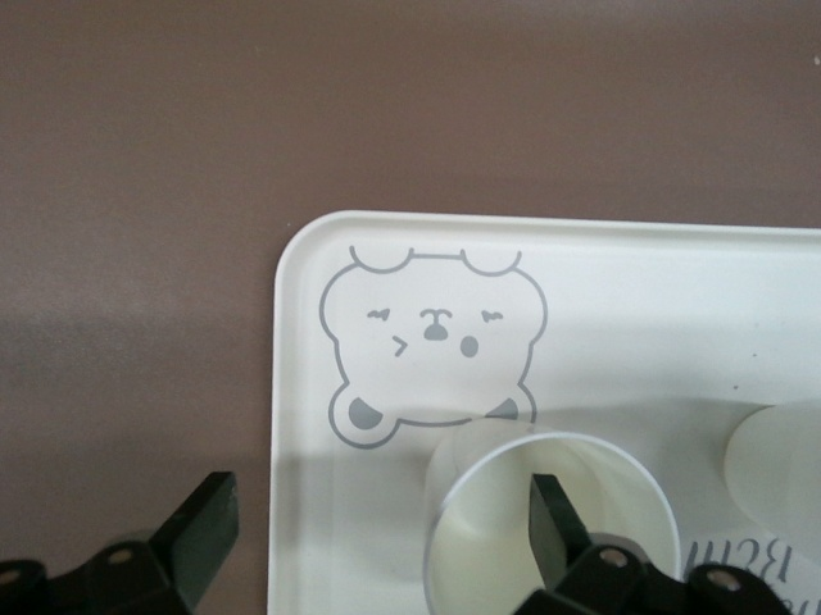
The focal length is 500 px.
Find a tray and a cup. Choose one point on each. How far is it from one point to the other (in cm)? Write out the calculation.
Tray: at (639, 336), depth ≈ 23.1 cm
Cup: at (480, 563), depth ≈ 21.0 cm
Offset in the image plane ≈ 12.3 cm
Depth offset = 23.1 - 21.0 = 2.1 cm
Distance = sqrt(offset in the image plane^2 + depth offset^2) = sqrt(12.3^2 + 2.1^2) = 12.5 cm
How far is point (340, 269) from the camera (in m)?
0.22
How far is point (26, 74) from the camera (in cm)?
21.6
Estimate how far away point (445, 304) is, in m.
0.22
